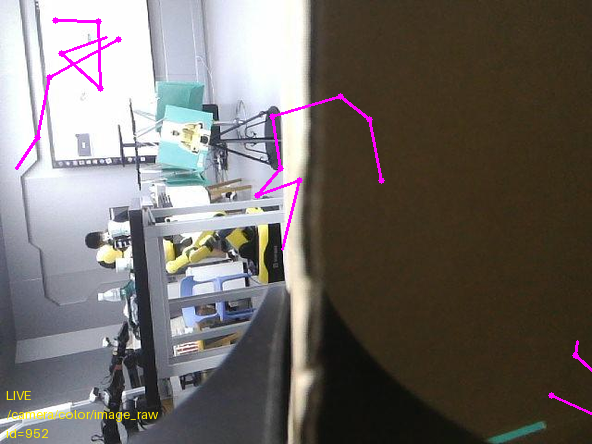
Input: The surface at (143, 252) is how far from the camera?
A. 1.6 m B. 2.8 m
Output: A. 1.6 m
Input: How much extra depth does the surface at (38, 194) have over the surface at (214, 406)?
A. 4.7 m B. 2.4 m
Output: A. 4.7 m
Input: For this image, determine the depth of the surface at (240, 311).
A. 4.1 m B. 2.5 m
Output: A. 4.1 m
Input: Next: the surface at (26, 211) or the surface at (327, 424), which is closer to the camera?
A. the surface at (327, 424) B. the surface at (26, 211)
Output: A. the surface at (327, 424)
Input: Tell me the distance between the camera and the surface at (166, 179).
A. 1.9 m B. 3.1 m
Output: B. 3.1 m
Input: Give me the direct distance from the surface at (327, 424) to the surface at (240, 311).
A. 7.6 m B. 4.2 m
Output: B. 4.2 m
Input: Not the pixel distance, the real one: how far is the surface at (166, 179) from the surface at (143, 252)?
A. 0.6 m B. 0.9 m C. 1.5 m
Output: C. 1.5 m
